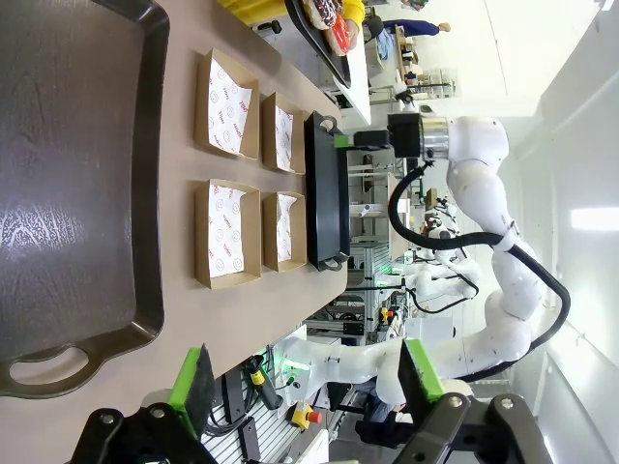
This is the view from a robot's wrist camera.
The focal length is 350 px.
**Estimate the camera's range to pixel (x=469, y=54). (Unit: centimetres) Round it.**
388 centimetres

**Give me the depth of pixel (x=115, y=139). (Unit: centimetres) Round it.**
32 centimetres

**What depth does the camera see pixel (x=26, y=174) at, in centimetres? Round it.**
23 centimetres

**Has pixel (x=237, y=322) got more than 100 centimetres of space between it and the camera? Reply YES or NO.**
NO

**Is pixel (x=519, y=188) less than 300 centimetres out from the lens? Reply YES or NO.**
NO

